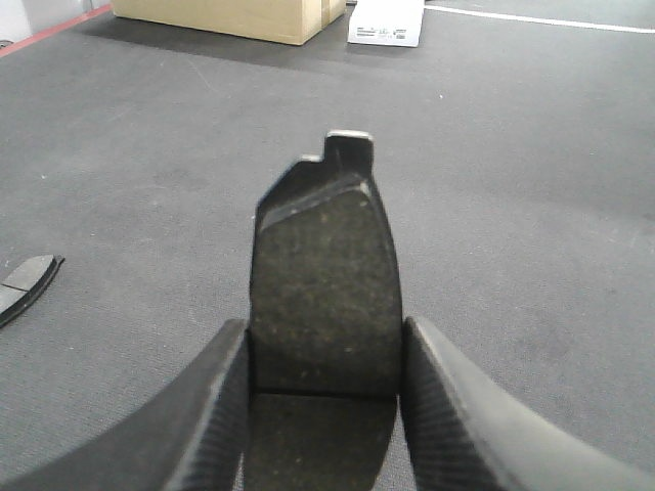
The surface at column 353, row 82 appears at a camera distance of 87.3 cm.
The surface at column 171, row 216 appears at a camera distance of 57.2 cm.
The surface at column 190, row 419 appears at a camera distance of 7.5 cm.
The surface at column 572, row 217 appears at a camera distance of 58.1 cm.
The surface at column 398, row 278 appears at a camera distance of 11.7 cm.
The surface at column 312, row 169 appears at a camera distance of 11.3 cm.
